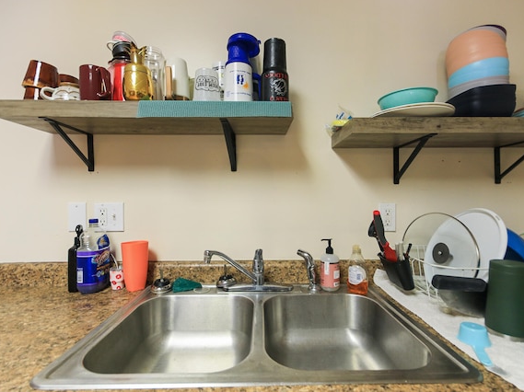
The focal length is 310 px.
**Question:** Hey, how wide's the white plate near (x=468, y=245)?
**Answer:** 10.4 inches

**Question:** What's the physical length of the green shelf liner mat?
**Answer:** 16.6 inches

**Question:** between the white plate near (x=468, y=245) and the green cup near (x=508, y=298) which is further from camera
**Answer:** the white plate

